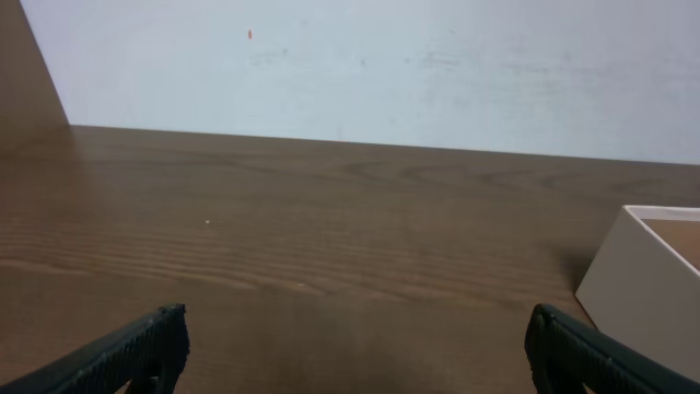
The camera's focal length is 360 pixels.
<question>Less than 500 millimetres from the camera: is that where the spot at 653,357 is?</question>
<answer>Yes.</answer>
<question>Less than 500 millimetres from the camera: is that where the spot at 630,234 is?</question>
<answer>Yes.</answer>
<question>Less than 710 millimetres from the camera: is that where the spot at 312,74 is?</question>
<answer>Yes.</answer>
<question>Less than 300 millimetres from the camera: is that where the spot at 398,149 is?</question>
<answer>No.</answer>
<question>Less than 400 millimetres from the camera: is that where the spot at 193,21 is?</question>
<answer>No.</answer>
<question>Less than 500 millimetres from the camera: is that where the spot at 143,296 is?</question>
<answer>Yes.</answer>
